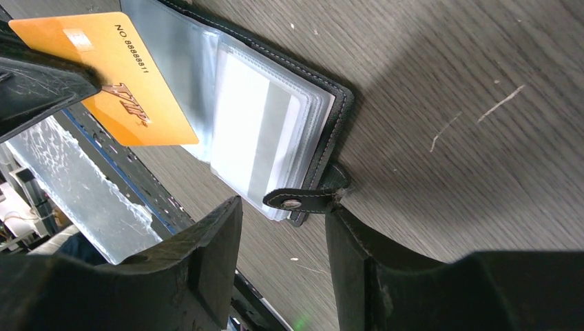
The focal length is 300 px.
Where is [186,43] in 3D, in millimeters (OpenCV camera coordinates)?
(-55, -68, 159)

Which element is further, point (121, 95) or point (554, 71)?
point (121, 95)

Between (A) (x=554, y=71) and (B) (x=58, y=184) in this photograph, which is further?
(B) (x=58, y=184)

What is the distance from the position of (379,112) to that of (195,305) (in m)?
0.100

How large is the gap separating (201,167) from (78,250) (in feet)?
3.231

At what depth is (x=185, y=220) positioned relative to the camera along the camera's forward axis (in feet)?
1.019

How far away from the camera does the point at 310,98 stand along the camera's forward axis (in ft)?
0.418

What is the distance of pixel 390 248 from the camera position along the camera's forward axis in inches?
3.32

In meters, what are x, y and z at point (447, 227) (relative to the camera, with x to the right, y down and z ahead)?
(0.073, 0.027, 0.137)

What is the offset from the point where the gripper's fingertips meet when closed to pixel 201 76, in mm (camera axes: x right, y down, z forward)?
(-46, -69, 16)

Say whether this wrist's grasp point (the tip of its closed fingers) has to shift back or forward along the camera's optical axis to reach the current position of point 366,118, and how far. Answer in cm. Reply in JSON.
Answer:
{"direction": "back", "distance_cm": 1.8}

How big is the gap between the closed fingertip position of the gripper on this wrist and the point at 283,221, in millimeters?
64

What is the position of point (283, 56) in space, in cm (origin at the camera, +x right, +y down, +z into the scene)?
(-0.2, -5.1, 13.5)

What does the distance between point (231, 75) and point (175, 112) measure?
0.126 ft

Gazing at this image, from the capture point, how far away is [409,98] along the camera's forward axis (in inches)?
4.57

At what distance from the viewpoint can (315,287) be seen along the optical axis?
0.761ft

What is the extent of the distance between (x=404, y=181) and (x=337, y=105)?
4.7 centimetres

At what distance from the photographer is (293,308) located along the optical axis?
276mm

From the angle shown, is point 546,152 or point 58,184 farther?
point 58,184

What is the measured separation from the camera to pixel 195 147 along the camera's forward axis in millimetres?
207

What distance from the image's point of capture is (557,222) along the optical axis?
0.109 meters

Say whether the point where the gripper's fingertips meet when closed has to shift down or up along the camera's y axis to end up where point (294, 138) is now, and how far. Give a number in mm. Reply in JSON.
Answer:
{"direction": "up", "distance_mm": 33}

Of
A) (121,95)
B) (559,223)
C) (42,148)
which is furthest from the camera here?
(42,148)

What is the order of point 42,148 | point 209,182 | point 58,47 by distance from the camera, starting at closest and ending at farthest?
point 58,47
point 209,182
point 42,148

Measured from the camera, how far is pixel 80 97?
0.147 meters

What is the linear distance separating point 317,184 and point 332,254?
47 mm

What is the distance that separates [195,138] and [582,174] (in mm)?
174
